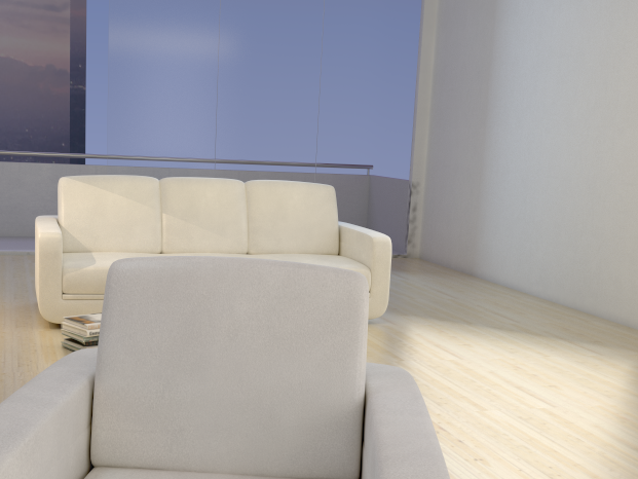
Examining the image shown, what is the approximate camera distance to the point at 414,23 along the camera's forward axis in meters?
9.04

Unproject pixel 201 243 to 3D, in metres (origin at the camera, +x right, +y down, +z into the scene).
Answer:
(-0.76, 0.02, 5.93)

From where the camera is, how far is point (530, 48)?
7452 mm

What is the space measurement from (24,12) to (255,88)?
22.6 feet

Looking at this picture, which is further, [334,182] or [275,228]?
[334,182]

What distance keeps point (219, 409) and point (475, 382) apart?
2.66 m

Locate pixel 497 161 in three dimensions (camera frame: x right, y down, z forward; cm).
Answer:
(152, -66, 789)

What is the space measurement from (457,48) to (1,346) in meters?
5.44

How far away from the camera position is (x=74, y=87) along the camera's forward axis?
15488 millimetres

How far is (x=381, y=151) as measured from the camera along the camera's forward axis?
909cm

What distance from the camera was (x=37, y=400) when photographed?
6.18 feet

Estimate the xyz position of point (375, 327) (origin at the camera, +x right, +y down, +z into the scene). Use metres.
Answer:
(0.35, 0.55, 5.72)

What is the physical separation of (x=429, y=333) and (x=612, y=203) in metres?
1.76

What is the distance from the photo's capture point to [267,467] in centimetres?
204

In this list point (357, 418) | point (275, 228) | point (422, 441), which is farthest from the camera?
point (275, 228)

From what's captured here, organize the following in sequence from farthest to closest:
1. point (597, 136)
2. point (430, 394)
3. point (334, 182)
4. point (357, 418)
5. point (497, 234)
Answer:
point (334, 182) > point (497, 234) > point (597, 136) > point (430, 394) > point (357, 418)

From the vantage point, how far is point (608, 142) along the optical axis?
6470mm

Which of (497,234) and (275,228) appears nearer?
(275,228)

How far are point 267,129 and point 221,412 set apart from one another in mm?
6804

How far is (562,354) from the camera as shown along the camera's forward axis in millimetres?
5246

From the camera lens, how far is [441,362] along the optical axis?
4.89 m

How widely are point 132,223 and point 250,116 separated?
10.1 feet

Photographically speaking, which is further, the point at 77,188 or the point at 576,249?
the point at 576,249
